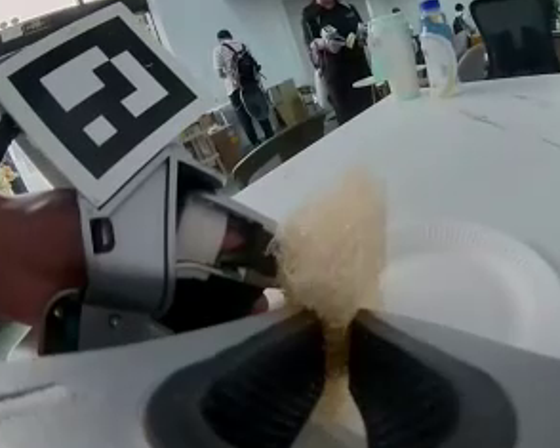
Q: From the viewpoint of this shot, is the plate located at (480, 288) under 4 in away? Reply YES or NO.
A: NO
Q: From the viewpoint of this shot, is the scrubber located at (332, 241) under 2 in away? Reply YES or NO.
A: NO
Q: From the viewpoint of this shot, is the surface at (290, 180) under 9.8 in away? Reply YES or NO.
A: NO
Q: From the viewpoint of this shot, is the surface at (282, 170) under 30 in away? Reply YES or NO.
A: YES
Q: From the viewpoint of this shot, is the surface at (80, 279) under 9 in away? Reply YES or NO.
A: YES
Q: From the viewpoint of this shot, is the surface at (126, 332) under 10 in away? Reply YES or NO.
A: YES
